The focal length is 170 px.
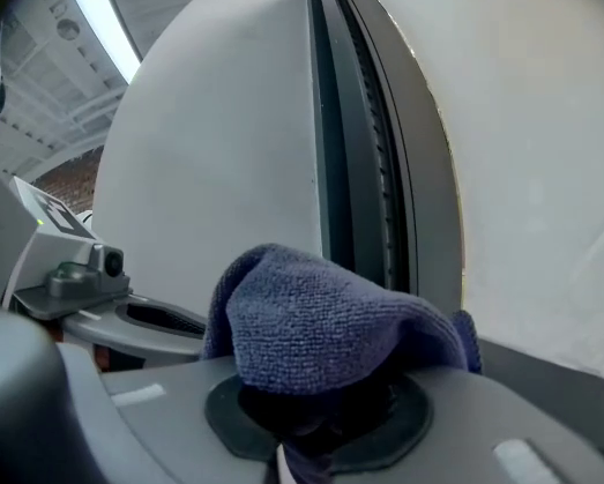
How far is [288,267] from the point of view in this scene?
72mm

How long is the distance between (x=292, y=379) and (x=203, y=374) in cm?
3.8

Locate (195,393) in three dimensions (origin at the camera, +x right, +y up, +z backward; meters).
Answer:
(-0.037, -0.049, -0.042)

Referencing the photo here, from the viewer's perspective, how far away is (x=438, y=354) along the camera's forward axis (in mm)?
55

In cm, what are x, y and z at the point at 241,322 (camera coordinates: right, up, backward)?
(-2.5, -3.2, -6.6)

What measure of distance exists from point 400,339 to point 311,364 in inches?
1.55

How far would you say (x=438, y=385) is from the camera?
1.62 inches

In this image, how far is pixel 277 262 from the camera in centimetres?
7.5

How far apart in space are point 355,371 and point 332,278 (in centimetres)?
3.7

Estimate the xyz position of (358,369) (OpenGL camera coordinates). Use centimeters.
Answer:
(2.1, -4.8, -5.4)

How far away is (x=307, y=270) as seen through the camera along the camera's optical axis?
69 mm

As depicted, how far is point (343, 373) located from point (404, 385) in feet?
0.094

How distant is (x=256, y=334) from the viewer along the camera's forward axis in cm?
6.1

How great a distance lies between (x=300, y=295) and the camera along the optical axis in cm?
6.4

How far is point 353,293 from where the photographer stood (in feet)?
0.204

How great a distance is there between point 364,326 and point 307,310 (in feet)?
0.070

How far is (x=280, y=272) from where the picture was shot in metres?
0.071
